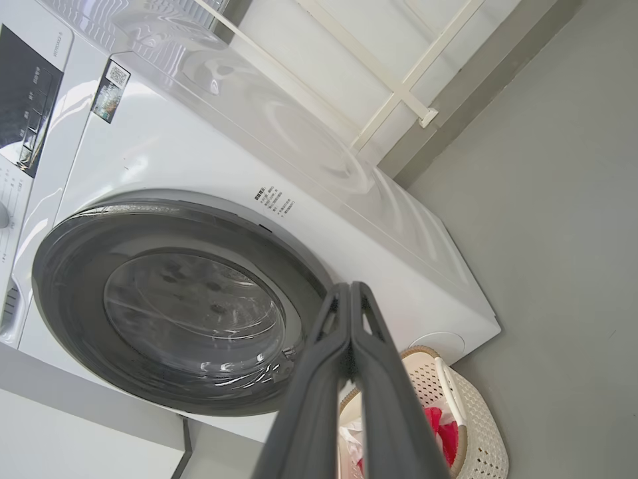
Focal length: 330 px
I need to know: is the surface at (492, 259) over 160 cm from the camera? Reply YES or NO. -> NO
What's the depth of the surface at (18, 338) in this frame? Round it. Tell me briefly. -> The distance between the lens and the surface at (18, 338) is 58 cm.
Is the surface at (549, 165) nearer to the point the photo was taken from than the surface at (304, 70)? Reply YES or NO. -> YES
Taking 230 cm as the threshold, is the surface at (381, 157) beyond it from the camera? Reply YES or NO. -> NO
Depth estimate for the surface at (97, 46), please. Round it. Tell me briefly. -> The camera sees the surface at (97, 46) at a depth of 34 cm.
